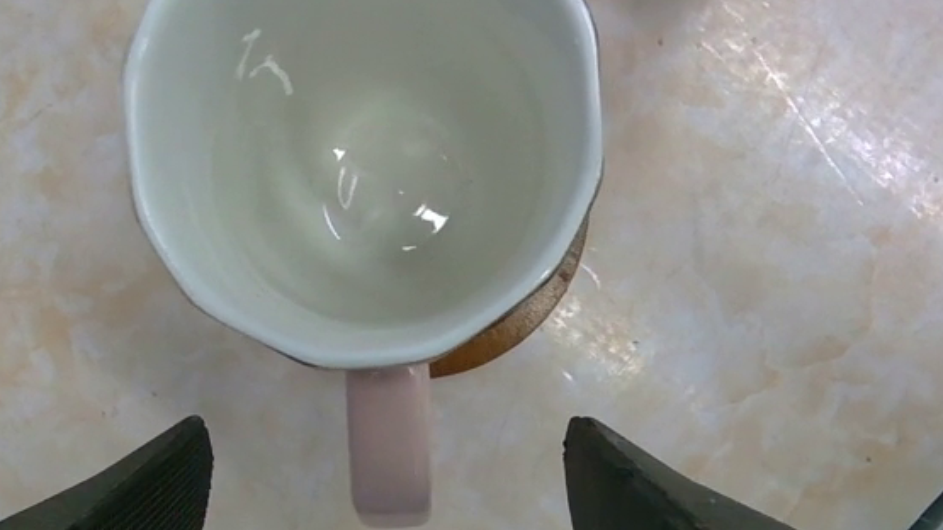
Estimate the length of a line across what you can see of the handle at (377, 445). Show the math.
Real size ≈ 1.5 cm
Opposite edges: (349, 446), (429, 445)
Size in the image = √((429 - 349)² + (446 - 445)²) = 80 px
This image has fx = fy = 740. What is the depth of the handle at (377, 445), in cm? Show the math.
Distance from the camera = focal length · real size / size in the image = 740 · 1.5 / 80 = 13.9 cm
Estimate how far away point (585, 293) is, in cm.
23.9
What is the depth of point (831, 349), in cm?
23.4
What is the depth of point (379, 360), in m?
0.121
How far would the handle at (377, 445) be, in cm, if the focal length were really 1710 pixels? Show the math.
Distance from the camera = focal length · real size / size in the image = 1710 · 1.5 / 80 = 32.1 cm
